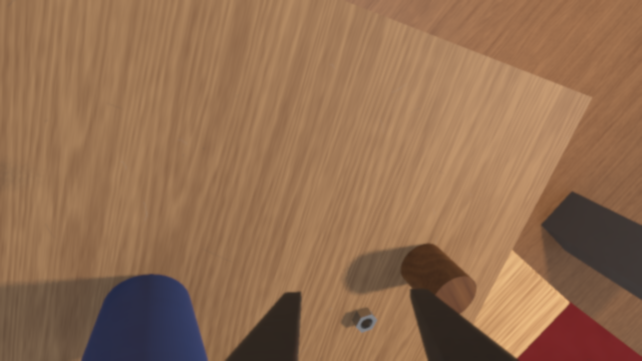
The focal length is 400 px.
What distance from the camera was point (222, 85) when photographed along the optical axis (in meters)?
0.21

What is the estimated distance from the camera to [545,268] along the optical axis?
76.71 inches

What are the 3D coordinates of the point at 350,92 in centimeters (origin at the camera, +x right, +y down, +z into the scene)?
(1.8, -5.2, 23.8)

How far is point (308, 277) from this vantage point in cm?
28.5

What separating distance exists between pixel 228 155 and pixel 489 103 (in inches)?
7.09

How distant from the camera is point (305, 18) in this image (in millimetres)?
212

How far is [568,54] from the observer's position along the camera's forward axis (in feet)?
4.75

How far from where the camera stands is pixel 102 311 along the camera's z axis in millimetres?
220

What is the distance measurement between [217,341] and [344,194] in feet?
0.45

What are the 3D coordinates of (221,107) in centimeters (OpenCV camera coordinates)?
(-5.4, -3.9, 21.6)

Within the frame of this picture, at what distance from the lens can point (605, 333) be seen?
56.3 centimetres

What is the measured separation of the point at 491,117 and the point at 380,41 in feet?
0.35

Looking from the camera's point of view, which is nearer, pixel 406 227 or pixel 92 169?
pixel 92 169

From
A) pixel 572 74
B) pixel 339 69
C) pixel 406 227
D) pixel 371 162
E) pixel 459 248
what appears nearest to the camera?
pixel 339 69

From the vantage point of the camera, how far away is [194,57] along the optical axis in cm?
20.1

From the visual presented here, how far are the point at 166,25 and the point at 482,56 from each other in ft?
0.62

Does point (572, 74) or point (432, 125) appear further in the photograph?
point (572, 74)
